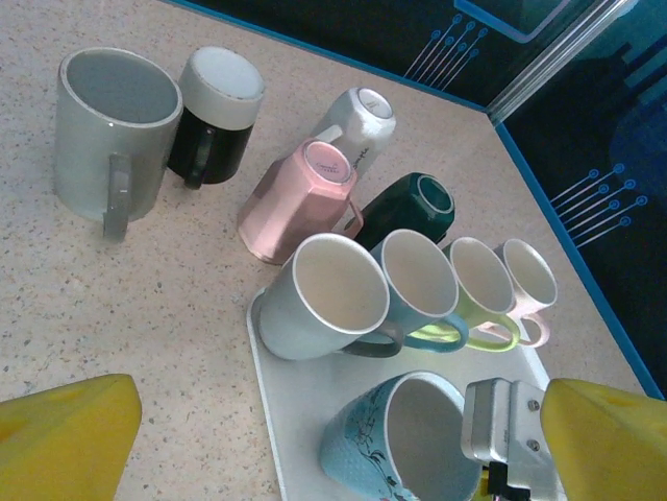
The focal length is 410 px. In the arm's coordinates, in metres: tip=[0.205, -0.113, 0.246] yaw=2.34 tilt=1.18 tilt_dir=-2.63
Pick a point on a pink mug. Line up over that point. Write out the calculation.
Pink mug: at (299, 198)
Where the gripper would land: (148, 490)
Offset right in the picture ≈ 0.048 m
Offset up in the picture ≈ 0.204 m
Picture right, in the arm's axes = (cos(yaw), sin(yaw)) = (cos(2.34), sin(2.34)) = (-0.696, 0.718)
Picture up, in the arm's axes = (-sin(yaw), cos(yaw)) = (-0.718, -0.696)
Move = offset right · picture right + offset up · picture up = 0.048 · (-0.696, 0.718) + 0.204 · (-0.718, -0.696) = (-0.180, -0.108) m
New position = tip + move = (0.205, -0.113) + (-0.180, -0.108) = (0.025, -0.221) m
Length of the move = √((-0.180)² + (-0.108)²) = 0.210 m
Lined up before the move (within 0.02 m)? 0.210 ≥ 0.02, so no
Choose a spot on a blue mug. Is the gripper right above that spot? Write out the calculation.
Blue mug: at (422, 281)
Where the gripper would land: (148, 490)
Offset right in the picture ≈ 0.179 m
Offset up in the picture ≈ 0.171 m
Picture right, in the arm's axes = (cos(yaw), sin(yaw)) = (cos(2.34), sin(2.34)) = (-0.696, 0.718)
Picture up, in the arm's axes = (-sin(yaw), cos(yaw)) = (-0.718, -0.696)
Move = offset right · picture right + offset up · picture up = 0.179 · (-0.696, 0.718) + 0.171 · (-0.718, -0.696) = (-0.247, 0.010) m
New position = tip + move = (0.205, -0.113) + (-0.247, 0.010) = (-0.042, -0.103) m
Length of the move = √((-0.247)² + 0.010²) = 0.247 m
Lined up (within 0.02 m)? 0.247 ≥ 0.02, so no
